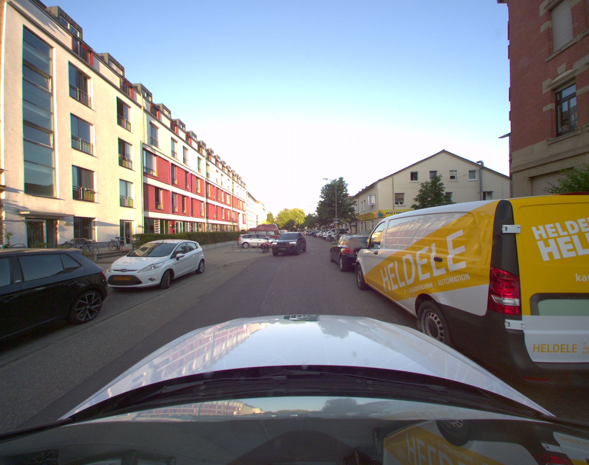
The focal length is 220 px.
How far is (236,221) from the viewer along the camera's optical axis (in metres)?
54.8

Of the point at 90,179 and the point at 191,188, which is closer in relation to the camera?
the point at 90,179

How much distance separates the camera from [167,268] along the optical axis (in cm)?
685

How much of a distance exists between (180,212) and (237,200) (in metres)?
27.6

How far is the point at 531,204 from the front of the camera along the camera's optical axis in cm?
199

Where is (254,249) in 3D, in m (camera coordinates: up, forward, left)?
(-1.66, 20.26, 4.09)

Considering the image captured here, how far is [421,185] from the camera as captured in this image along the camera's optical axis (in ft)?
97.4

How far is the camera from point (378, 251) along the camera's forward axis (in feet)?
14.5

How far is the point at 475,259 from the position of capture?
2.09m

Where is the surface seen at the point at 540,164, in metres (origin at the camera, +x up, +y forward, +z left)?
(3.07, 10.22, -11.20)

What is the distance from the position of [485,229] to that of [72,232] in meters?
21.6

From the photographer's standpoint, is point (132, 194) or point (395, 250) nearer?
point (395, 250)

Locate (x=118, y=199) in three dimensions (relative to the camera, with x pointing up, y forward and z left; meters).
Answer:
(2.66, 18.94, 15.52)

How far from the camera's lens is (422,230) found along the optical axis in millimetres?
3046

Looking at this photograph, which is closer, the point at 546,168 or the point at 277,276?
the point at 277,276

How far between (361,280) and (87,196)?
67.8ft

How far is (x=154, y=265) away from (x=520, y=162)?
16.8 meters

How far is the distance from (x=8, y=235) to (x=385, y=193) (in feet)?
108

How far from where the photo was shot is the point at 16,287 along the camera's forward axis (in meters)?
3.26

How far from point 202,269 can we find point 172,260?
2.27 m

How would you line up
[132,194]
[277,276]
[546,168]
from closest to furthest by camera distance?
[277,276] → [546,168] → [132,194]

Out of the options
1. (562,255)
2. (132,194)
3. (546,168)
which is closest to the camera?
(562,255)

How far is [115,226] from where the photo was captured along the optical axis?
18638mm
